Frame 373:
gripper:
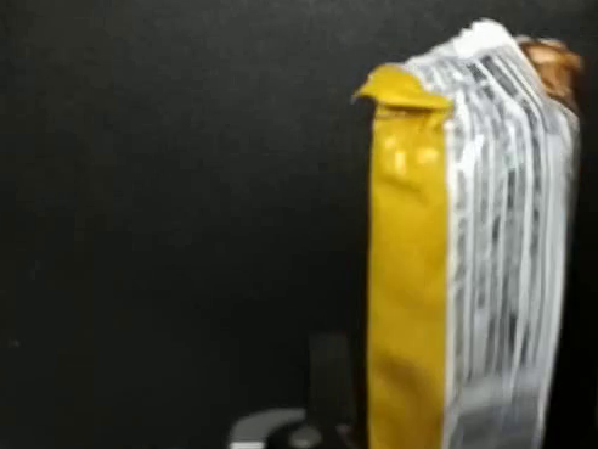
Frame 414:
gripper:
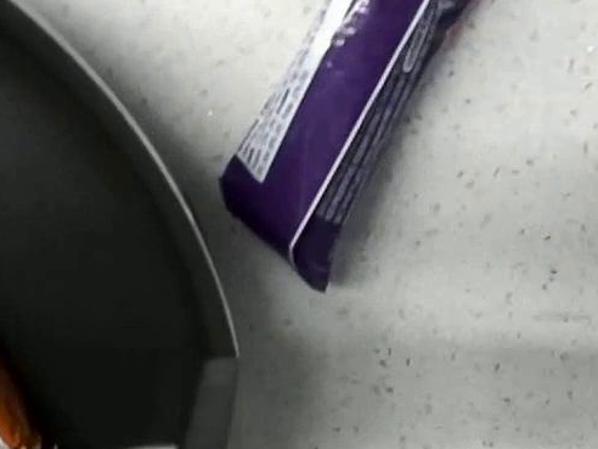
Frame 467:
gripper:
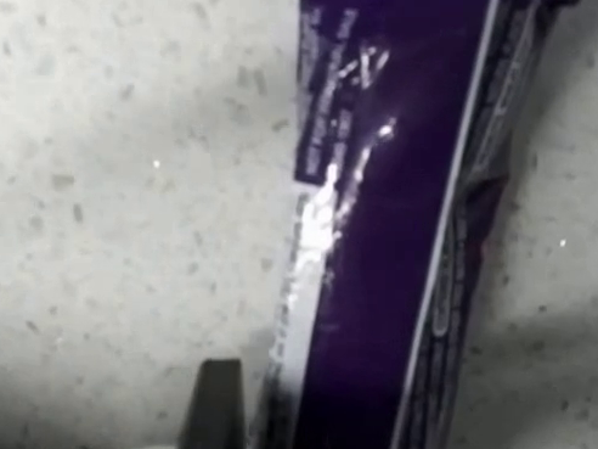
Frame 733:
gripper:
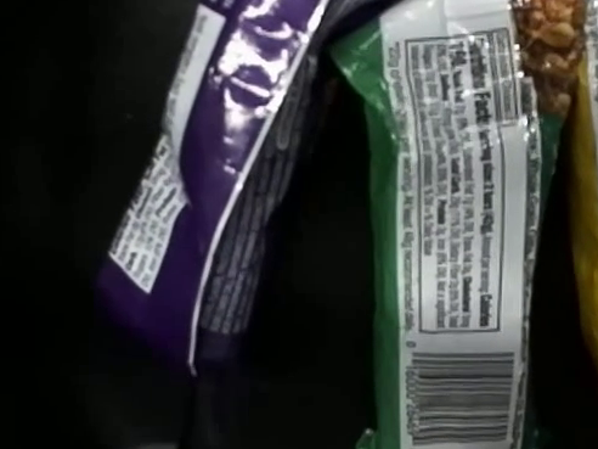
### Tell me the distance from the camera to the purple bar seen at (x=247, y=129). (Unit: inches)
7.3 inches.

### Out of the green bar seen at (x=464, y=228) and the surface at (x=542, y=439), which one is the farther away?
The surface at (x=542, y=439).

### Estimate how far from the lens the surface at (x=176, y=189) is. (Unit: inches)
7.9 inches.

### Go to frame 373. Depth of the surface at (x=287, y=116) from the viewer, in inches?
8.7 inches.

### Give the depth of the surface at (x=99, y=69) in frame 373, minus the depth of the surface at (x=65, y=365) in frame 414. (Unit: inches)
-2.8 inches.

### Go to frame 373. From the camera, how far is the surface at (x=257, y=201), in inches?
8.9 inches.

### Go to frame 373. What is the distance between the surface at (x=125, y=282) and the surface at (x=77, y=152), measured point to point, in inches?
1.4 inches.

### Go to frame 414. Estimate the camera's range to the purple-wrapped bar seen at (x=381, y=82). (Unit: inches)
9.5 inches.

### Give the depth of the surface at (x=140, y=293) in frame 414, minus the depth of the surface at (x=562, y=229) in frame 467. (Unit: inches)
4.5 inches.

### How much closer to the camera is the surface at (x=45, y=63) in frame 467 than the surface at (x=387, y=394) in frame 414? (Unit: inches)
5.4 inches.

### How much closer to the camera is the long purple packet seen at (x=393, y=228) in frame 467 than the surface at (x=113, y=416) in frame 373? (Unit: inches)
4.1 inches.

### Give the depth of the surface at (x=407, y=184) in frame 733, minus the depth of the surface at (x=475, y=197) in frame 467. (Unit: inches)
1.9 inches.

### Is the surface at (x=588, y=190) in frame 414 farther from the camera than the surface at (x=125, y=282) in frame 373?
Yes.

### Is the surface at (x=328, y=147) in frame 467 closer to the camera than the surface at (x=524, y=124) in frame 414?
Yes.

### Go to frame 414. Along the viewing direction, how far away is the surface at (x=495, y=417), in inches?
11.9 inches.

